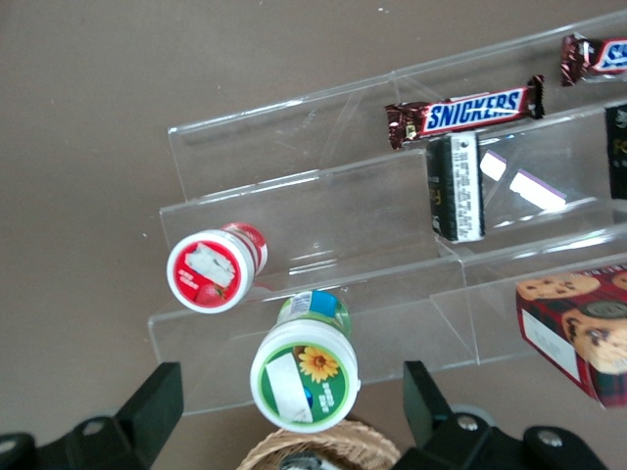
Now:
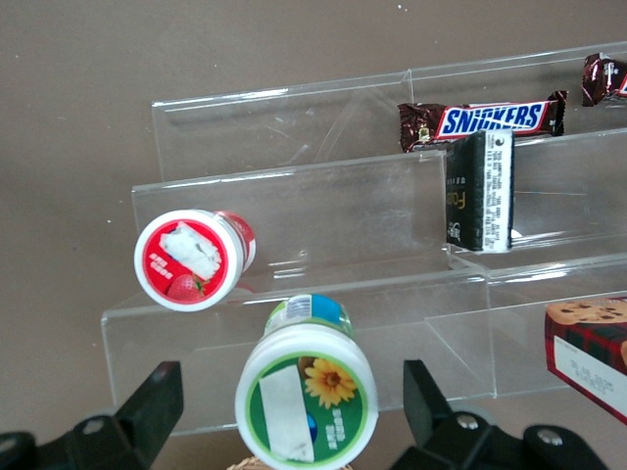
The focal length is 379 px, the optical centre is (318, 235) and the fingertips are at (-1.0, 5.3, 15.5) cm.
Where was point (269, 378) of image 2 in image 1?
[273, 363]
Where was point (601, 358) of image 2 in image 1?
[551, 328]
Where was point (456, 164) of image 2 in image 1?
[432, 163]
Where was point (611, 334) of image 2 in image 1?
[559, 307]
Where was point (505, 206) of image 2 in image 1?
[474, 199]
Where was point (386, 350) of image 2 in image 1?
[380, 330]
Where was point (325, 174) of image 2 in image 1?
[321, 182]
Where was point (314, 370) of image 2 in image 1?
[305, 355]
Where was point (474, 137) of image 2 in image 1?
[442, 142]
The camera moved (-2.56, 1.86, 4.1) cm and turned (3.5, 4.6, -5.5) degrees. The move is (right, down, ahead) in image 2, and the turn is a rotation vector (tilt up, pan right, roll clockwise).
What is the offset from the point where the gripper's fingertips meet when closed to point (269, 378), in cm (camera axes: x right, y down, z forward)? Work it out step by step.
Same point in image 1: (273, 363)
Lens distortion: small
With the camera's turn undone = (273, 363) rotated by (-3.5, -4.6, 5.5) degrees = (227, 385)
Parallax in x = 227 − 269 = -42 px
Pixels from centre = 227 − 318 = -91 px
Depth = (focal length × move right − pixels from centre × move ahead) / parallax = (379 × (-2.56) − (-91) × 4.1) / (-42) = (-970.24 − (-373.1)) / (-42) = -597.14 / (-42) = 14.2 cm
Right of the camera = (x − centre x) × depth / focal length = (269 − 318) × 14.2 / 379 = -1.8 cm
Down from the camera = (y − centre y) × depth / focal length = (378 − 235) × 14.2 / 379 = 5.4 cm
Offset = (right, down, depth) − fingertips = (-1.8, 5.4, 14.2) − (-1.0, 5.3, 15.5) = (-0.8, 0.1, -1.3) cm
Between the fingers? yes
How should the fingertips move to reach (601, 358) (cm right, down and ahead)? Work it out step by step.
Same point in image 1: (551, 328)
Lens distortion: small
With the camera's turn undone = (551, 328) rotated by (-3.5, -4.6, 5.5) degrees = (504, 368)
Parallax in x = 504 − 601 = -97 px
Pixels from centre = 504 − 318 = 186 px
Depth = (focal length × move right − pixels from centre × move ahead) / parallax = (379 × (-2.56) − 186 × 4.1) / (-97) = (-970.24 − 762.6) / (-97) = -1732.84 / (-97) = 17.9 cm
Right of the camera ≈ 13.6 cm
Down from the camera ≈ 5.9 cm
Offset = (right, down, depth) − fingertips = (13.6, 5.9, 17.9) − (-1.0, 5.3, 15.5) = (14.6, 0.6, 2.4) cm
Between the fingers? no
